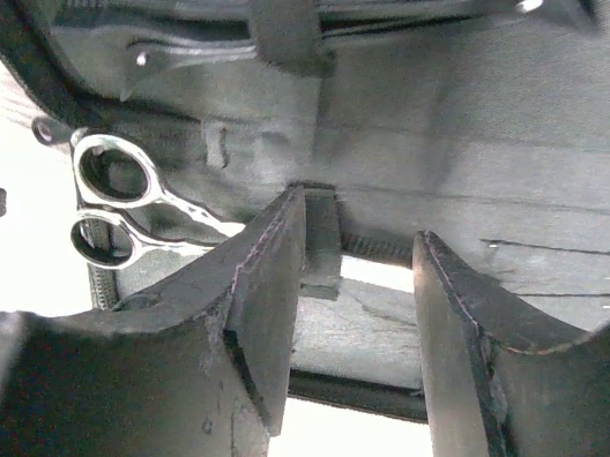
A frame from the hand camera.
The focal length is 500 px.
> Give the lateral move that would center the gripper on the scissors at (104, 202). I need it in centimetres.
8.3 centimetres to the left.
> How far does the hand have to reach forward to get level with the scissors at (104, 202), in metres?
0.017 metres.
